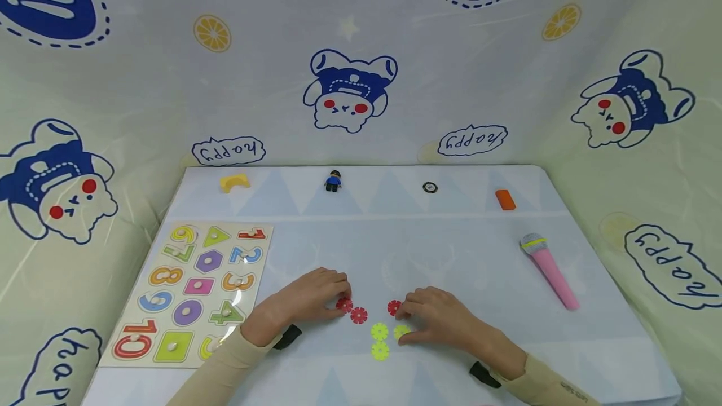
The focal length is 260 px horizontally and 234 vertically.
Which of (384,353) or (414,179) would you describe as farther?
(414,179)

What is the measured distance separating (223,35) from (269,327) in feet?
1.798

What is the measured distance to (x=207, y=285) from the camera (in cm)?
51.4

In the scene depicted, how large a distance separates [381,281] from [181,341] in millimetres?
370

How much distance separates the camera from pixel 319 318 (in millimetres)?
449

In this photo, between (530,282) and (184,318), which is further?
(530,282)

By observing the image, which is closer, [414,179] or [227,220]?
[227,220]

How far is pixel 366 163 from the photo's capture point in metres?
0.744

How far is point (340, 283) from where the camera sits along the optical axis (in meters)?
0.470

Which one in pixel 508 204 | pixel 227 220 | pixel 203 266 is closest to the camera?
pixel 203 266

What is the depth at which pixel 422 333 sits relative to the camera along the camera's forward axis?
45.1 cm

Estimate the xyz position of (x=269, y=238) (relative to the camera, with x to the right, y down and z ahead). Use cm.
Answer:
(-20.7, 9.0, 58.7)

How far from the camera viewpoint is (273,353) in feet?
1.500

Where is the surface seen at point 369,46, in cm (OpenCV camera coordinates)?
(1.2, -32.8, 49.9)

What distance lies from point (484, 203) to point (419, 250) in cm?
23.3

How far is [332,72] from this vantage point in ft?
1.747

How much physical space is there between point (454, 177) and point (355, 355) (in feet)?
1.756

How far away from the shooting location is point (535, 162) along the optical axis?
762 mm

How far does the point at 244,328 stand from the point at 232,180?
1.275 ft

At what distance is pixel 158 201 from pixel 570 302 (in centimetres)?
93.7

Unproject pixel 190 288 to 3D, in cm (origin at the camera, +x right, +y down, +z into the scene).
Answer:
(-33.1, 18.3, 50.7)

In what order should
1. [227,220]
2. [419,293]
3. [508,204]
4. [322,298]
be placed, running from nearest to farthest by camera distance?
1. [322,298]
2. [419,293]
3. [227,220]
4. [508,204]

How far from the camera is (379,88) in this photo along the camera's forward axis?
1.877 feet
